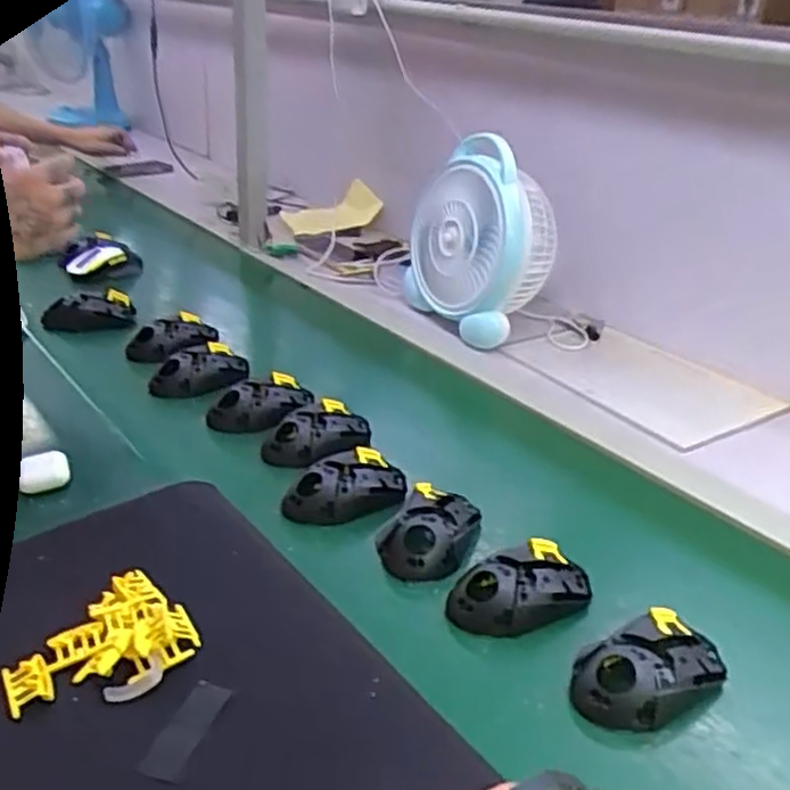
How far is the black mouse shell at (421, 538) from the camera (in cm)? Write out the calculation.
Endpoints: (461, 495), (399, 580)
Actual span ≈ 8.9 cm
Span in pixels = √((461 - 399)² + (580 - 495)²) = 105 px
Focal length ≈ 800 px
Distance from the camera = focal length · actual span / span in pixels = 800 · 8.9 / 105 = 67.8 cm
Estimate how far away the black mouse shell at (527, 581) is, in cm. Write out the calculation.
Endpoints: (447, 619), (583, 568)
Actual span ≈ 11.2 cm
Span in pixels = √((583 - 447)² + (619 - 568)²) = 145 px
Distance from the camera = focal length · actual span / span in pixels = 800 · 11.2 / 145 = 61.8 cm
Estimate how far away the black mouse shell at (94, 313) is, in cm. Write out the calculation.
Endpoints: (40, 318), (136, 308)
Actual span ≈ 12.4 cm
Span in pixels = √((136 - 40)² + (318 - 308)²) = 97 px
Distance from the camera = focal length · actual span / span in pixels = 800 · 12.4 / 97 = 102.3 cm
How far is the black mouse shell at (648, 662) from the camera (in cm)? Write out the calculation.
Endpoints: (580, 715), (706, 637)
Actual span ≈ 10.2 cm
Span in pixels = √((706 - 580)² + (715 - 637)²) = 148 px
Distance from the camera = focal length · actual span / span in pixels = 800 · 10.2 / 148 = 55.1 cm
